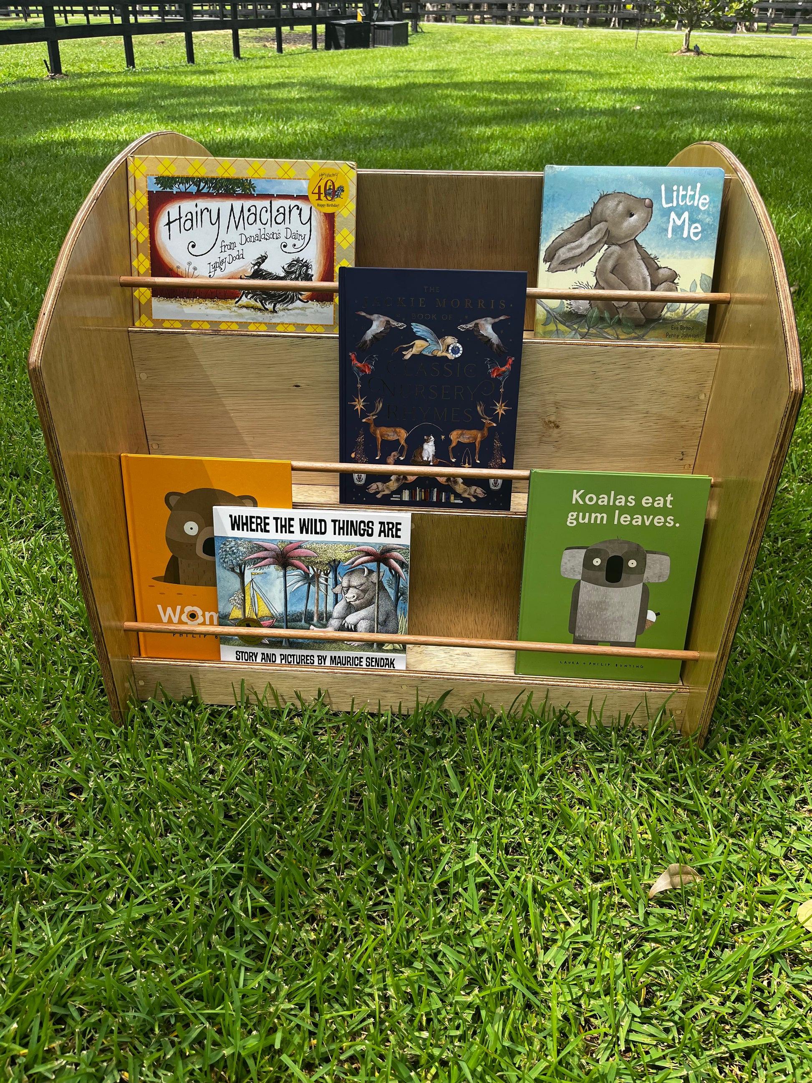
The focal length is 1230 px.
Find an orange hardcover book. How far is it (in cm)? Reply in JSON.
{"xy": [186, 539], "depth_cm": 155.6}
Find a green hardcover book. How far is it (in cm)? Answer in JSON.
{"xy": [609, 570], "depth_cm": 152.3}
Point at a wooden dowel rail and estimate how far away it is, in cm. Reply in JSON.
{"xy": [331, 288], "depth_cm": 153.9}
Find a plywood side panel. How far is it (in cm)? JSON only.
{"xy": [93, 405], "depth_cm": 147.1}
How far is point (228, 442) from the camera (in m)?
1.699
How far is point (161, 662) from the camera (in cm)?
156.7
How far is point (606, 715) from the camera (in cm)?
155.8
